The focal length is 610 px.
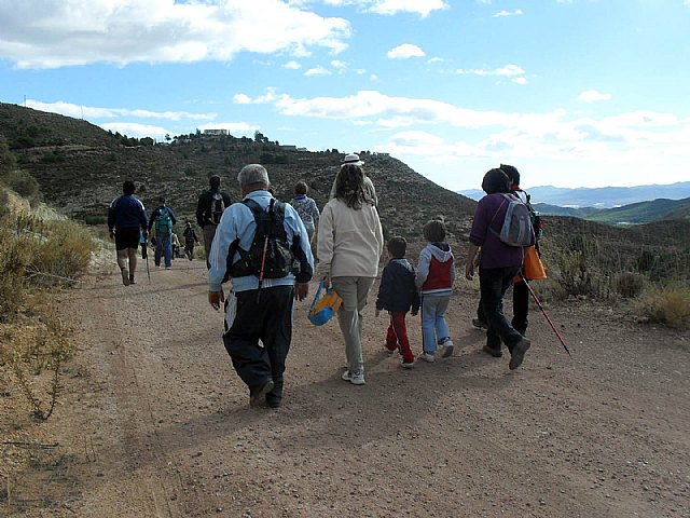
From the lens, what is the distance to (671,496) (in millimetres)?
3742

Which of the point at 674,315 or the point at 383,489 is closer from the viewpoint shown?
the point at 383,489

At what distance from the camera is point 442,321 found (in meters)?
6.62

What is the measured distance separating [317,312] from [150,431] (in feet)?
5.84

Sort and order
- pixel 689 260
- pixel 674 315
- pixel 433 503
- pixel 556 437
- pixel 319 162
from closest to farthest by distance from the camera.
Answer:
pixel 433 503 < pixel 556 437 < pixel 674 315 < pixel 689 260 < pixel 319 162

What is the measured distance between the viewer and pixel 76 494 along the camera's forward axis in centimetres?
360

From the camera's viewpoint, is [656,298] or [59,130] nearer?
[656,298]

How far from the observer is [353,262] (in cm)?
556

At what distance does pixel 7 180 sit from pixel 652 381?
26.1 metres

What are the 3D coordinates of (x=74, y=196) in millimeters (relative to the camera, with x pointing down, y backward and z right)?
(-4579, -45031, -19946)

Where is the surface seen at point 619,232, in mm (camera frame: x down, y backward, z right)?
(-810, -18703, 8417)

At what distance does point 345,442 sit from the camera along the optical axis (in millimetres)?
4406

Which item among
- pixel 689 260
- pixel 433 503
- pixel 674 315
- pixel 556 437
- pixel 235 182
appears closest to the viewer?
pixel 433 503

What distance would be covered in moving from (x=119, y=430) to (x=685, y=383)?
16.9 ft

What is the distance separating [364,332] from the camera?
772 cm

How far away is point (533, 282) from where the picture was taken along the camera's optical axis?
10.1 metres

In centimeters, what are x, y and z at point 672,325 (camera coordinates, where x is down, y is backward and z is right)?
(83, -766, 411)

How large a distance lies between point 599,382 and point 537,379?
23.1 inches

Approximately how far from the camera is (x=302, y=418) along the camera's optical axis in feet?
15.9

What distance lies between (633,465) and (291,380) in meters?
3.00

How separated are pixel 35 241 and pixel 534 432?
8.87 metres

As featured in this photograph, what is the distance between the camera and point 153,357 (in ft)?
21.1

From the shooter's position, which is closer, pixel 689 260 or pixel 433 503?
pixel 433 503
